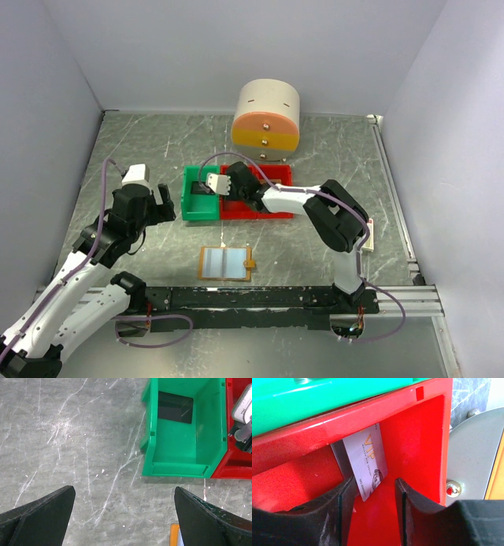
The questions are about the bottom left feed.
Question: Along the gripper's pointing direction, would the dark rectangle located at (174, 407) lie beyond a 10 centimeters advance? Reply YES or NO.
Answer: YES

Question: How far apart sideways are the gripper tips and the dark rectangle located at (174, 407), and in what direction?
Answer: With respect to the gripper tips, the lateral displacement of the dark rectangle located at (174, 407) is 7.9 centimeters right.

